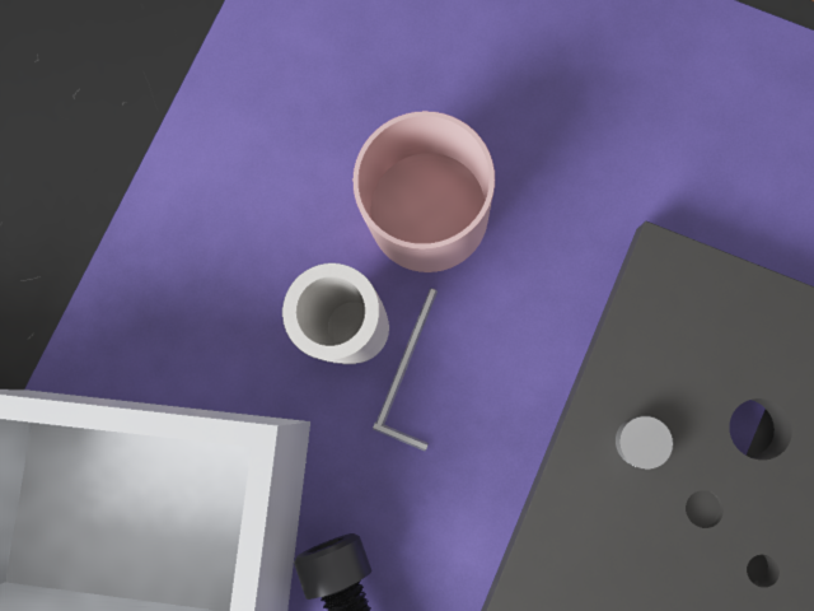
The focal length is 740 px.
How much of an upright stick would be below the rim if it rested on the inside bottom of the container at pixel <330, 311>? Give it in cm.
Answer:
Around 5.0 cm
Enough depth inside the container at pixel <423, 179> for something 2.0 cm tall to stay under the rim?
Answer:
Yep
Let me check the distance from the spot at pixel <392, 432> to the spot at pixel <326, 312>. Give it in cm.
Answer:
Around 5.1 cm
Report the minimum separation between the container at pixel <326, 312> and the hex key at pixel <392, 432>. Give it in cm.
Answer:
Around 0.8 cm
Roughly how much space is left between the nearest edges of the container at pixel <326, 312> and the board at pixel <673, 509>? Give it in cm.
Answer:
Around 7.0 cm
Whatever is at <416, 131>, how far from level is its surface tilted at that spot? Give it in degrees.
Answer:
Around 90°
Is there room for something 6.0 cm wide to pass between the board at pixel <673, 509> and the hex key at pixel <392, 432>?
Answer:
Nope
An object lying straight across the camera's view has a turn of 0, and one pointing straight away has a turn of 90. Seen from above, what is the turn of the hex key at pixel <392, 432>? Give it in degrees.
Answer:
Around 68°
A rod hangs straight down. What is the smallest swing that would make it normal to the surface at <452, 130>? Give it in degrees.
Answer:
Around 90°
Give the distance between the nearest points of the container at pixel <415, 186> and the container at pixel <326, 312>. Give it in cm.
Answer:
Around 1.5 cm
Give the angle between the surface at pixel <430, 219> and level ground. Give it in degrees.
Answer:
Around 0°
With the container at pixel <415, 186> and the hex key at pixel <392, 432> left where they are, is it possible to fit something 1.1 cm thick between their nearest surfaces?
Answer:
Nope
